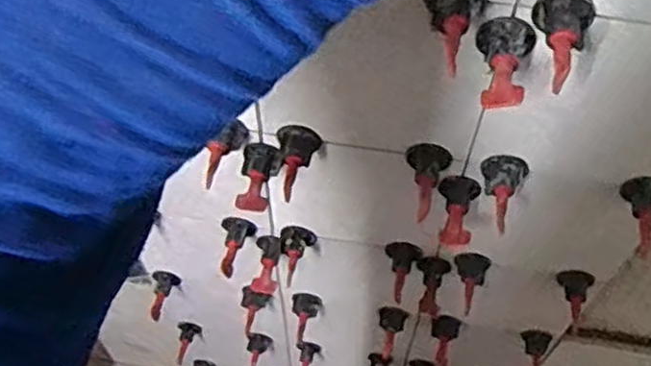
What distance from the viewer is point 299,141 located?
0.51 m

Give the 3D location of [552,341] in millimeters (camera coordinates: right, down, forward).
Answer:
(236, 165, 739)

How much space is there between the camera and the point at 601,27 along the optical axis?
38.3 centimetres

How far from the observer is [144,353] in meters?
1.15

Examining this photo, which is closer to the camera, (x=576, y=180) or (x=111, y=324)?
(x=576, y=180)

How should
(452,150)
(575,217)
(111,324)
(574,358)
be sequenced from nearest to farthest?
(452,150), (575,217), (574,358), (111,324)

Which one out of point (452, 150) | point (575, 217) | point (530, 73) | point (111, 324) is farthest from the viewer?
point (111, 324)

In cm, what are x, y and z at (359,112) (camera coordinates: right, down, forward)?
(2.3, -4.7, 48.4)

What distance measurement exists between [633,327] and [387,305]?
254 mm

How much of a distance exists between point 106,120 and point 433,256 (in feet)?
1.61

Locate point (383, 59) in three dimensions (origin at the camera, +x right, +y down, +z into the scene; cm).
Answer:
(3.5, -7.6, 44.1)

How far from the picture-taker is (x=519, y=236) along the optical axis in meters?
0.59

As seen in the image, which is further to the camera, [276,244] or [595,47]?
[276,244]

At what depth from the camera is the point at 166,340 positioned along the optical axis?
1.14m

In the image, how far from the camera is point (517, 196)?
541 mm

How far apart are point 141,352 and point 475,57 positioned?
0.90m

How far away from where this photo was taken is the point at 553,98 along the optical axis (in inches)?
17.08

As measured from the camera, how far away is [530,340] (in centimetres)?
74.7

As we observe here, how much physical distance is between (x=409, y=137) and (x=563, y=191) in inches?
4.99

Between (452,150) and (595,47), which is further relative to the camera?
(452,150)

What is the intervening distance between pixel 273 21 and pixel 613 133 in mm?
352

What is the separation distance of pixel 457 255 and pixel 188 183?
50.1 centimetres

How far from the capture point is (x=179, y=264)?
1.05 m
